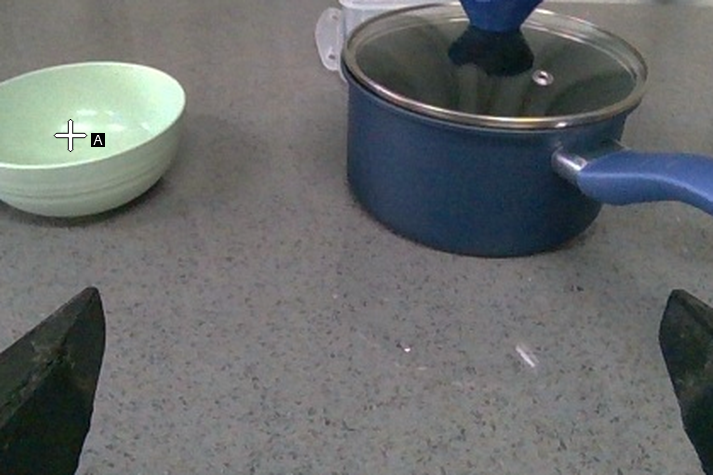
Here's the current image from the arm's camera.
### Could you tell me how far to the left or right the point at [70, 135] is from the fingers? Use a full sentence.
Taken left-right from the claw, the point at [70, 135] is located 17 centimeters left.

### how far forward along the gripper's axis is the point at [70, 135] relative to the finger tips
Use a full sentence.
Projected onto the approach axis, the distance from the fingertips to the point at [70, 135] comes to 33 centimeters.

